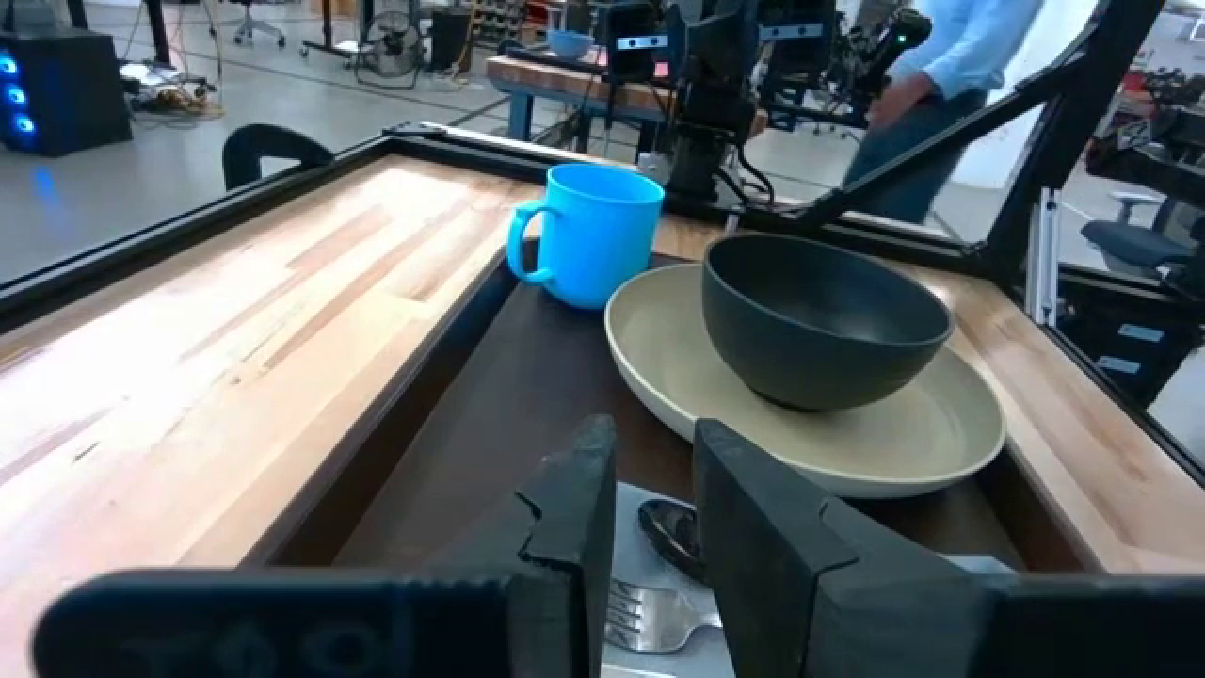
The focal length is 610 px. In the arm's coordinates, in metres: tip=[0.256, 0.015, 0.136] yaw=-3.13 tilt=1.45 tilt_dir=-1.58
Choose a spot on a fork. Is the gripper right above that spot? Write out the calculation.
Fork: pixel (654, 620)
Going straight down, the gripper lands: below the image
Offset right in the image ≈ 0.028 m
Offset up in the image ≈ 0.068 m
Image right, in the arm's axes = (cos(yaw), sin(yaw)) = (cos(-3.13), sin(-3.13)) = (-1.000, -0.012)
Image up, in the arm's axes = (-sin(yaw), cos(yaw)) = (0.012, -1.000)
Move = offset right · image right + offset up · image up = 0.028 · (-1.000, -0.012) + 0.068 · (0.012, -1.000) = (-0.027, -0.068) m
Goal = tip + move = (0.256, 0.015) + (-0.027, -0.068) = (0.229, -0.053) m
Length of the move = √((-0.027)² + (-0.068)²) = 0.073 m
Lined up (within 0.02 m)? 0.073 ≥ 0.02, so no
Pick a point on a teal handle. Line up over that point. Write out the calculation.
Teal handle: pixel (530, 208)
Going straight down, the gripper lands: below the image
Offset right in the image ≈ -0.055 m
Offset up in the image ≈ 0.314 m
Image right, in the arm's axes = (cos(yaw), sin(yaw)) = (cos(-3.13), sin(-3.13)) = (-1.000, -0.012)
Image up, in the arm's axes = (-sin(yaw), cos(yaw)) = (0.012, -1.000)
Move = offset right · image right + offset up · image up = -0.055 · (-1.000, -0.012) + 0.314 · (0.012, -1.000) = (0.059, -0.313) m
Goal = tip + move = (0.256, 0.015) + (0.059, -0.313) = (0.315, -0.298) m
Length of the move = √(0.059² + (-0.313)²) = 0.319 m
Lined up before moving (within 0.02 m)? 0.319 ≥ 0.02, so no
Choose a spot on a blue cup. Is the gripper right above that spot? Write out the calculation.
Blue cup: pixel (599, 206)
Going straight down, the gripper lands: below the image
Offset right in the image ≈ -0.010 m
Offset up in the image ≈ 0.315 m
Image right, in the arm's axes = (cos(yaw), sin(yaw)) = (cos(-3.13), sin(-3.13)) = (-1.000, -0.012)
Image up, in the arm's axes = (-sin(yaw), cos(yaw)) = (0.012, -1.000)
Move = offset right · image right + offset up · image up = -0.010 · (-1.000, -0.012) + 0.315 · (0.012, -1.000) = (0.014, -0.315) m
Goal = tip + move = (0.256, 0.015) + (0.014, -0.315) = (0.270, -0.300) m
Length of the move = √(0.014² + (-0.315)²) = 0.315 m
Lined up (within 0.02 m)? 0.315 ≥ 0.02, so no
